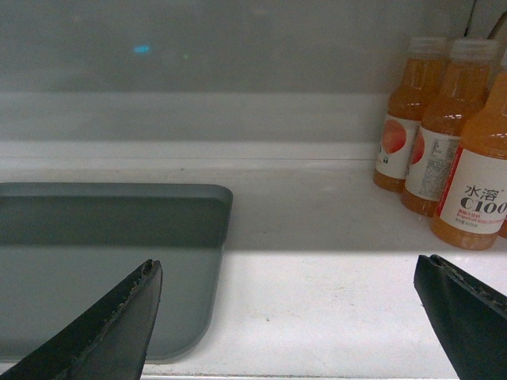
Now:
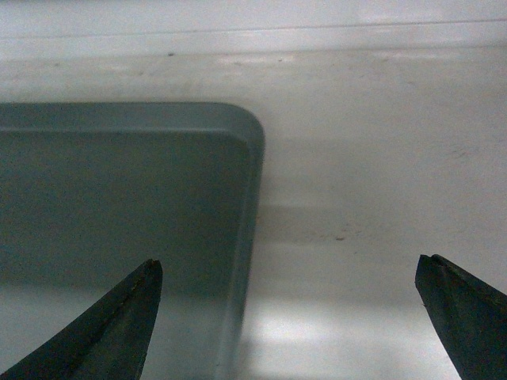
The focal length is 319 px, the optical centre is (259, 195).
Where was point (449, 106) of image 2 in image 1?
[318, 191]
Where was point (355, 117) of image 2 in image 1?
[276, 195]
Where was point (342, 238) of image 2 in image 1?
[268, 234]
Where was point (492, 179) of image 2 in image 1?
[331, 216]
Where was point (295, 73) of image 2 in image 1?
[249, 178]
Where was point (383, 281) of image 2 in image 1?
[283, 245]
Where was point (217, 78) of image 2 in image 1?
[209, 179]
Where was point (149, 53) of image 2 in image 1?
[171, 167]
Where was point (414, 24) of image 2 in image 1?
[304, 159]
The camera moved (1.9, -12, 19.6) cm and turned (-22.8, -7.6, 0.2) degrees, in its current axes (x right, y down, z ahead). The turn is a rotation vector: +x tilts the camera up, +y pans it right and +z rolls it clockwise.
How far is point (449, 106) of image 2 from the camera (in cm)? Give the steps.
Same point in image 1: (318, 191)
Lens distortion: small
Without the rotation = (318, 191) rotated by (22.8, 7.6, -0.2) degrees = (371, 53)
Parallax in x = 371 - 449 = -78 px
Pixels from centre = 371 - 259 = 112 px
Depth = (focal length · move right - pixels from centre · move ahead) / parallax = (319 · 1.9 - 112 · 19.6) / (-78) = (606.1 - 2195.2) / (-78) = -1589.1 / (-78) = 20.4 cm
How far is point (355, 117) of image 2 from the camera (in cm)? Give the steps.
Same point in image 1: (276, 195)
Lens distortion: small
Without the rotation = (276, 195) rotated by (22.8, 7.6, -0.2) degrees = (323, 59)
Parallax in y = 59 - 117 = -58 px
Pixels from centre = 59 - 195 = -136 px
Depth = (focal length · move down - pixels from centre · move ahead) / parallax = (319 · (-12) - (-136) · 19.6) / (-58) = (-3828 - (-2665.6)) / (-58) = -1162.4 / (-58) = 20.0 cm
